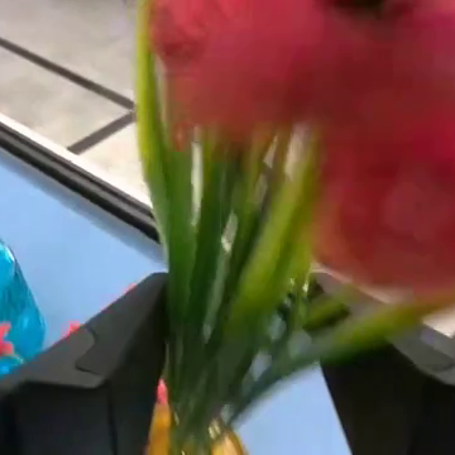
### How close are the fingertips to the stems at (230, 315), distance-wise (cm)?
Approximately 2.3 centimetres.

